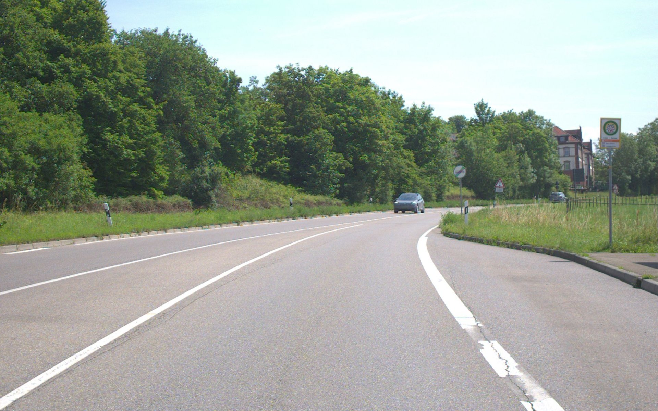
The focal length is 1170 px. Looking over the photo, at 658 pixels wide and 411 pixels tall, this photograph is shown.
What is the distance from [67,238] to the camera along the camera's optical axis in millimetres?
33224

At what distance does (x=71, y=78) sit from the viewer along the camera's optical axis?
186 feet

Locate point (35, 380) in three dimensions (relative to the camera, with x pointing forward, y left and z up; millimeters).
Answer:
(9553, 2368, -1448)

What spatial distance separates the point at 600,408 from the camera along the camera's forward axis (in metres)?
8.42

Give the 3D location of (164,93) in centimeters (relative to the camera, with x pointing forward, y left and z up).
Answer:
(6572, 910, 601)

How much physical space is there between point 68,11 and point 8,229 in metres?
32.2

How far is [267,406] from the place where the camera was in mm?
8397

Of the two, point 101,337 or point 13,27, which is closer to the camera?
point 101,337

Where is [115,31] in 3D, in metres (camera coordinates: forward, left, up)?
(61.44, 11.04, 8.84)

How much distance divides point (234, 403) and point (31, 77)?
159ft

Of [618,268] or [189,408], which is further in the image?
[618,268]

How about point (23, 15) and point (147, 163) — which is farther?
point (147, 163)

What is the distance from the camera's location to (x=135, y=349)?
11425 millimetres

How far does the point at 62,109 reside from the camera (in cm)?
5636

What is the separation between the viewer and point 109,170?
60.2 metres

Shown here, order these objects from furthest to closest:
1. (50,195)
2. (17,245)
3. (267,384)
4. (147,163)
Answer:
(147,163)
(50,195)
(17,245)
(267,384)

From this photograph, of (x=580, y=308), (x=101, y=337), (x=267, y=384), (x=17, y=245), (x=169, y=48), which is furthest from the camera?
(x=169, y=48)

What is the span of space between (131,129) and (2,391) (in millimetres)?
52237

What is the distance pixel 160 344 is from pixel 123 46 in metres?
51.2

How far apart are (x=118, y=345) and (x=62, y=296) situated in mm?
5689

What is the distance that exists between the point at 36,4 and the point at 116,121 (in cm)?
818

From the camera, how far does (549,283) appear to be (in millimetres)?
20031

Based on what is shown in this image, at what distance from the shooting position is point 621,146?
26.5 m
